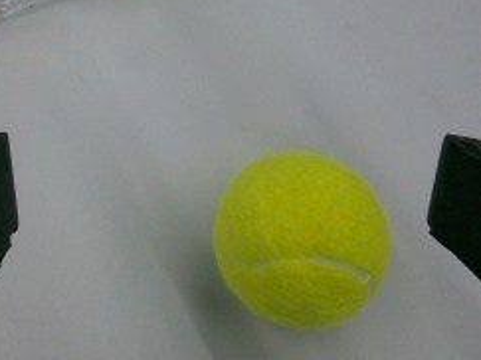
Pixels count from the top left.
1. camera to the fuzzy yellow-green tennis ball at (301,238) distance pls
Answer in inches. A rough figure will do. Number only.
6
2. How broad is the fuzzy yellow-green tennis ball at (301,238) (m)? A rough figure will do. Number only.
0.06
